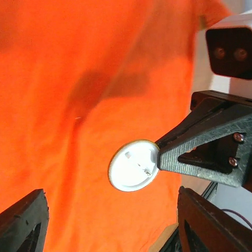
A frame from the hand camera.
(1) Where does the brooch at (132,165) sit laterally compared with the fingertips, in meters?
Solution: right 0.014
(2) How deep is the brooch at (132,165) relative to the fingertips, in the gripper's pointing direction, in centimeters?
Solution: 4.4
